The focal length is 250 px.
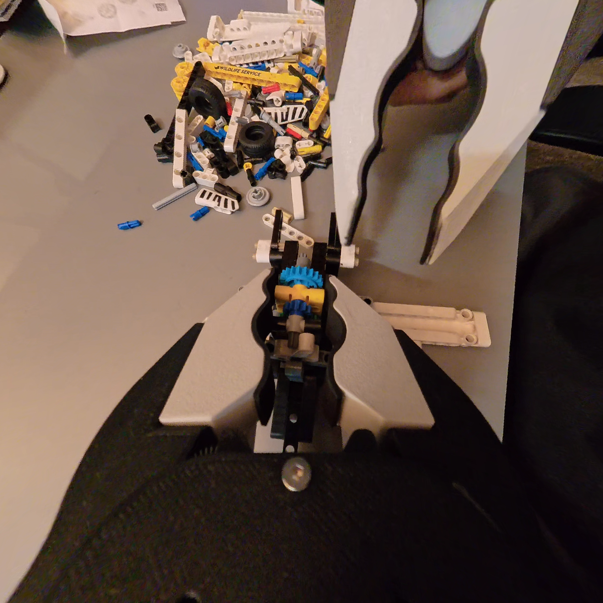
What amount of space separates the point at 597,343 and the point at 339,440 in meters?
0.176

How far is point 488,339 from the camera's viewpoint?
0.536 feet

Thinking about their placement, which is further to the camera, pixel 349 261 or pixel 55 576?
pixel 349 261

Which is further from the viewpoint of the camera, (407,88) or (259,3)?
(259,3)

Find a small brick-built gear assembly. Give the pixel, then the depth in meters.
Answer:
[298,293], 0.123 meters

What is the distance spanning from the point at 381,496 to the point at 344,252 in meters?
0.121

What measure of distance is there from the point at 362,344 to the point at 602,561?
0.741 ft

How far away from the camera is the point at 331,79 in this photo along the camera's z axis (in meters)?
0.109

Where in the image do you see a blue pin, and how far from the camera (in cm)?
(129, 224), 20.6 cm

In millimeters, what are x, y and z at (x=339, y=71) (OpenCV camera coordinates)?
(16, -97, 107)

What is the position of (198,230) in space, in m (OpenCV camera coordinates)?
(-0.084, -0.058, 0.206)

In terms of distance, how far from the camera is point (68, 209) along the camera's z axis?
0.219 meters

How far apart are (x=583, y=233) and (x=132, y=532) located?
12.80 inches

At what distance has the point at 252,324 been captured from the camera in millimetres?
95

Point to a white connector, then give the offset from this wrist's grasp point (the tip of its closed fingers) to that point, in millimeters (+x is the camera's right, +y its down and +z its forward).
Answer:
[347, 256], offset (27, -12, -5)

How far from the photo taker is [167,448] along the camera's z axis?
58 millimetres

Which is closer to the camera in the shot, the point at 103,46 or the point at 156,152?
the point at 156,152

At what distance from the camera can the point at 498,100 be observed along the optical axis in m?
0.092

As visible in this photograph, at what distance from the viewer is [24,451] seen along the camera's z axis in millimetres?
163

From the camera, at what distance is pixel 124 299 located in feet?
0.628
